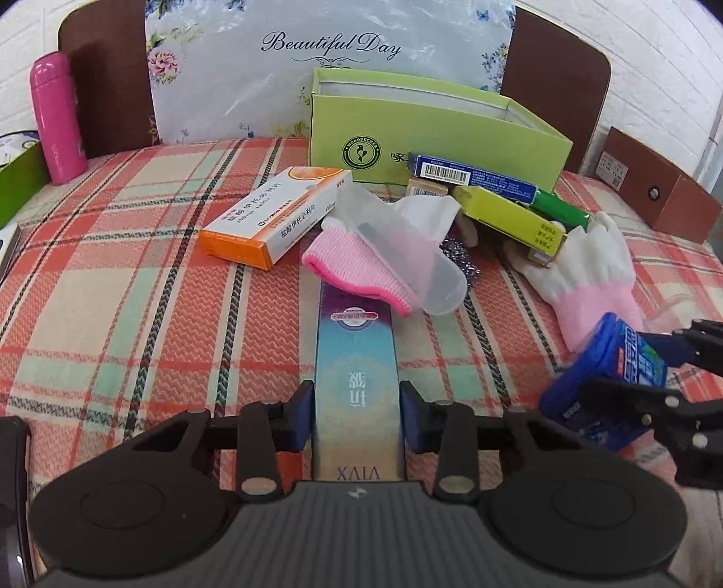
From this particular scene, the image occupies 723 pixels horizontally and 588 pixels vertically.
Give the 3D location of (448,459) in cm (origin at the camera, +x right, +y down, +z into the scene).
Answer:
(2.1, 3.5, 6.9)

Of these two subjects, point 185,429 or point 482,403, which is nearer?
point 185,429

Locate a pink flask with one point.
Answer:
(57,118)

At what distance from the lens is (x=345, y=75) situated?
349 millimetres

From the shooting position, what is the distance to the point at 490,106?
38.2 cm

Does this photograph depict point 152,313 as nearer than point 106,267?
Yes

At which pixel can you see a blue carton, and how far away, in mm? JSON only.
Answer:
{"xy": [470, 174], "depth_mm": 247}

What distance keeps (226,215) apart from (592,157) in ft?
2.06

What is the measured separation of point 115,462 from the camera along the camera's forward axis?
56 millimetres

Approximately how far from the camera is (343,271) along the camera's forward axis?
181 millimetres

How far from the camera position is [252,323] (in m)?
0.19

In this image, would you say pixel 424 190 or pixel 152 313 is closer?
pixel 152 313

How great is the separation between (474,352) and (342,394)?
0.10 metres

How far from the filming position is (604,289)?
201 mm

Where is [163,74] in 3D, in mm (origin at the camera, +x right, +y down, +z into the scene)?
(-250, -299, 303)

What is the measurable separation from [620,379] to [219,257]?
0.25m

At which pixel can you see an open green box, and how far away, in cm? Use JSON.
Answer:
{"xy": [434, 131], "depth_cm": 27.2}

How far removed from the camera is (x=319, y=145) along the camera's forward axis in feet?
0.91

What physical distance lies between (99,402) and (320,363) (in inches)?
5.10

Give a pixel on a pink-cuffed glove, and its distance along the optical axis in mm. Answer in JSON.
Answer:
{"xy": [357, 263], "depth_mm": 188}

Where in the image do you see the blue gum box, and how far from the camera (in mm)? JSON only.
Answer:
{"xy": [606, 362], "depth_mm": 128}

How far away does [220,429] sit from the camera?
3.45 inches

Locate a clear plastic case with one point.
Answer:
[407,253]
